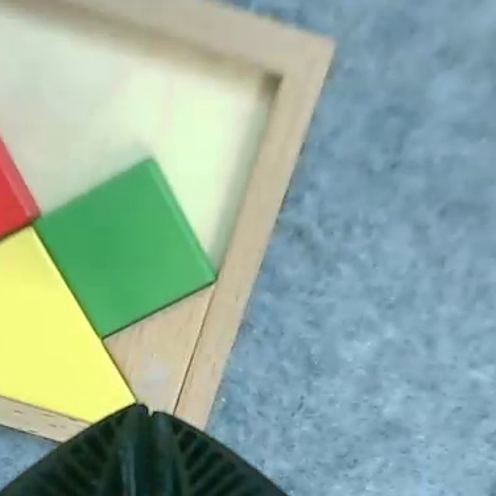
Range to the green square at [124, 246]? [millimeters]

Depth: 153 millimeters.

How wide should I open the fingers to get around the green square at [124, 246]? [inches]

About 1.4 inches across.

